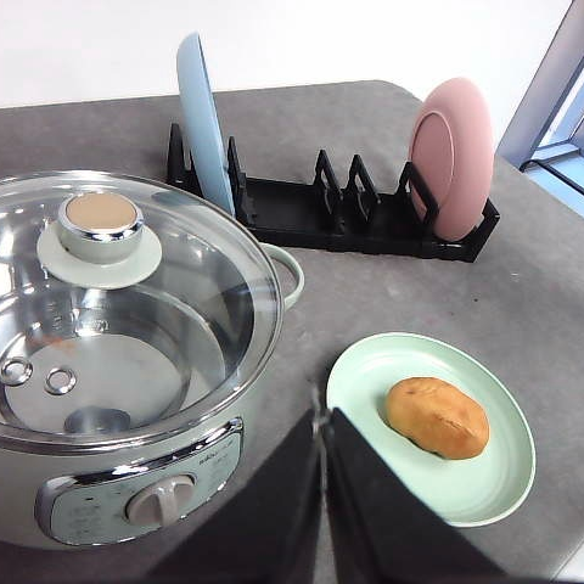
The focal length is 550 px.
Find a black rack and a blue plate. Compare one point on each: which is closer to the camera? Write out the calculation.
Black rack: at (321, 215), depth: about 73.3 cm
Blue plate: at (200, 116), depth: about 52.1 cm
Comparison: 52.1 < 73.3
Closer to the camera: blue plate
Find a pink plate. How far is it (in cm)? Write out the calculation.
Position in the image: (451, 145)
Edges: (446, 82), (457, 240)
Apparent size = sqrt((457 - 446)^2 + (240 - 82)^2) = 158 px
Actual size: about 19.2 cm
Distance = focal length * actual size / apparent size = 550 * 19.2 / 158 = 66.8 cm
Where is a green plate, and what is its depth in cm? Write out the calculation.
Position in the image: (476, 492)
Edges: (362, 340), (520, 503)
Apparent size = sqrt((520 - 362)^2 + (503 - 340)^2) = 227 px
Actual size: about 20.5 cm
Distance = focal length * actual size / apparent size = 550 * 20.5 / 227 = 49.7 cm
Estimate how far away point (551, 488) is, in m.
0.523
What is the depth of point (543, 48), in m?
1.563
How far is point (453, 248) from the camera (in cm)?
74.0
